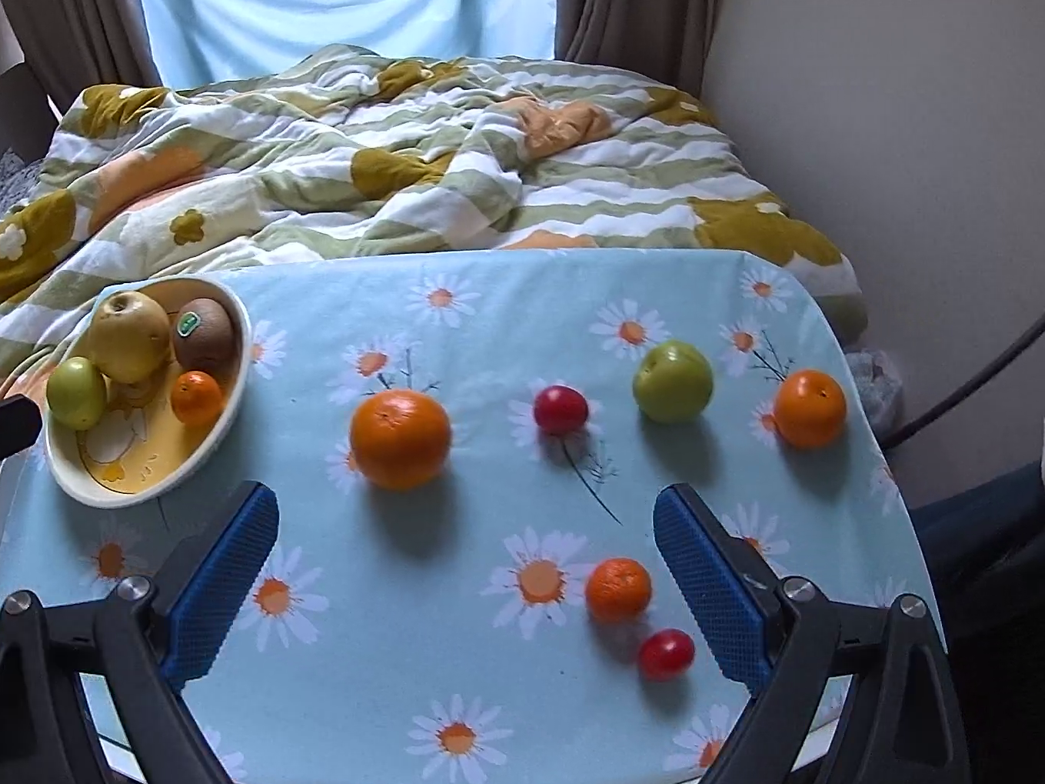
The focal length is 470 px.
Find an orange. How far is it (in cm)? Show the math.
Position in the image: (398, 431)
Opposite edges: (400, 389), (400, 490)
Size in the image = 490 − 389 = 101 px
Actual size ≈ 5.6 cm
Distance from the camera = focal length × actual size ÷ size in the image = 470 × 5.6 ÷ 101 = 26.1 cm
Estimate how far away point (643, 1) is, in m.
0.998
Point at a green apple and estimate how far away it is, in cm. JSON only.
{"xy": [672, 385], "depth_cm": 26.5}
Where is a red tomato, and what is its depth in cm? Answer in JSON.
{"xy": [667, 653], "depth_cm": 18.9}
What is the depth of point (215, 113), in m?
0.755
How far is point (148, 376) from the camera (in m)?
0.304
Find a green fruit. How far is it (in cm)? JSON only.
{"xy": [74, 385], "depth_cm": 26.0}
